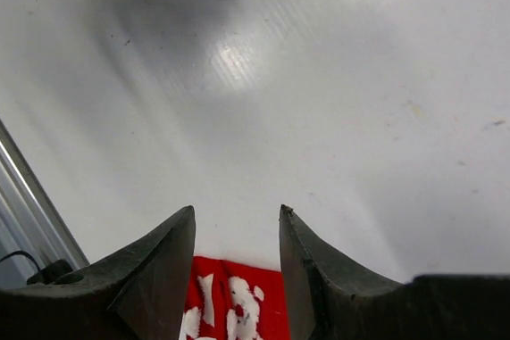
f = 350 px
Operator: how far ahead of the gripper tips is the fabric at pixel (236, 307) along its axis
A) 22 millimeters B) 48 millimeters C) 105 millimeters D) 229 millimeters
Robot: A
